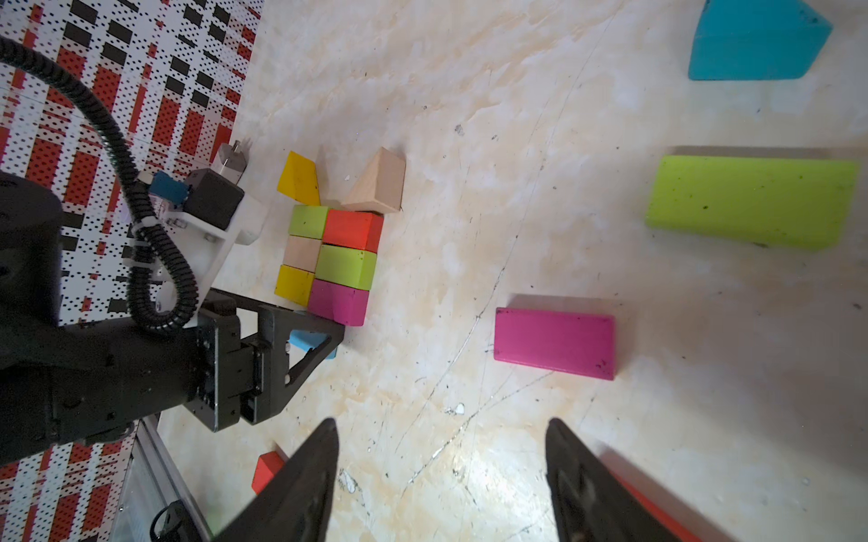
Q: To put a marker next to the loose magenta block at (553, 344) on the side farthest from the yellow wedge at (299, 179), should it go on the right or left of the loose magenta block at (553, 344) in the photo?
A: right
Q: Ranked by vertical place in the image, with rank 1 nearest the top edge, which of the loose magenta block at (553, 344) or the yellow wedge at (299, 179) has the lower-numbered rank?
A: the yellow wedge
Q: Would shifting the yellow wedge at (299, 179) a little to the right in the picture bring it closer to the loose magenta block at (553, 344) there?
A: yes
Q: If the camera were pointing due north, would the teal wedge at (756, 39) be west or east of the wood wedge at (378, 182)?
A: east
Q: Suppose the teal wedge at (756, 39) got nudged directly away from the wood wedge at (378, 182). Would it move to the right or left in the image?
A: right
